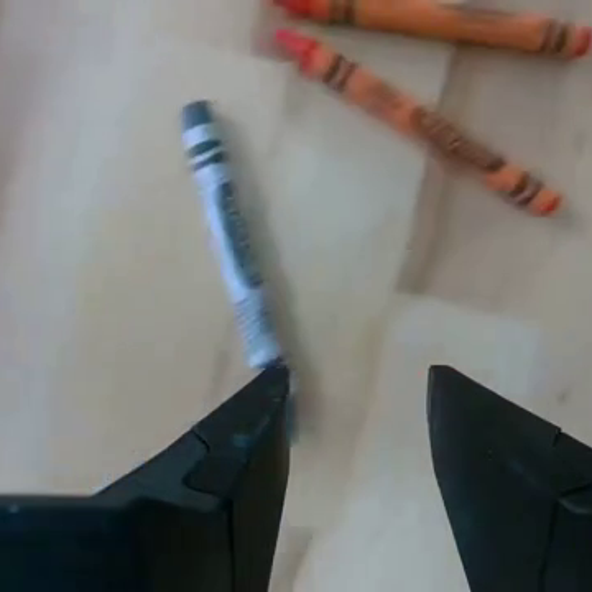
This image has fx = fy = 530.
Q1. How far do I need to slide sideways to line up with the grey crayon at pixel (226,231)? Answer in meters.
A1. 0.034 m to the left

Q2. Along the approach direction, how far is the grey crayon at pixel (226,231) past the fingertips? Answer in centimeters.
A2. 4.4 cm

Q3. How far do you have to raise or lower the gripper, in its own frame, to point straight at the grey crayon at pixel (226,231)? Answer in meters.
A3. 0.024 m up

